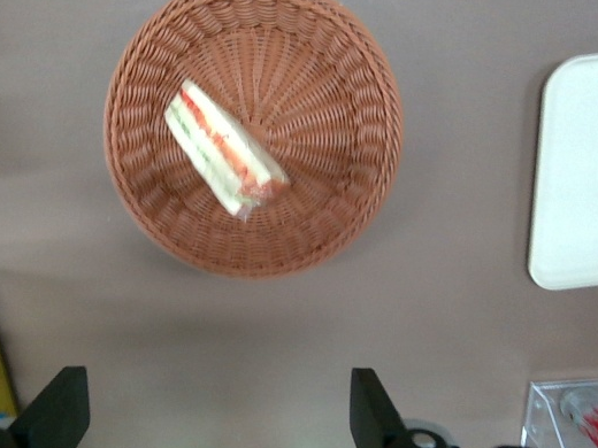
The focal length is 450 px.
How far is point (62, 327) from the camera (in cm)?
57.1
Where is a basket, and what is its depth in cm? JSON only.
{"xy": [274, 49], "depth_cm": 44.8}
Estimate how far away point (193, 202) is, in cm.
50.2
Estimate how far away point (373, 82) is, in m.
0.423
